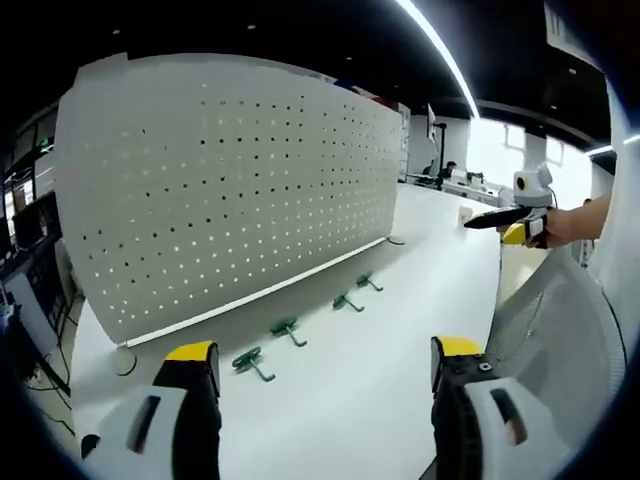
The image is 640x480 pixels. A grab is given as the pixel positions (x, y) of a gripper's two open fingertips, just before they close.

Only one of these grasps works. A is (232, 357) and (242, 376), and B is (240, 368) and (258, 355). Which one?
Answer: A

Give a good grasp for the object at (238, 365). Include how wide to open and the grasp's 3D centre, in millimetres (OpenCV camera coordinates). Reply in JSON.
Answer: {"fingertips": [[236, 350], [259, 378]], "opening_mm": 55, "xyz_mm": [-94, 147, 220]}

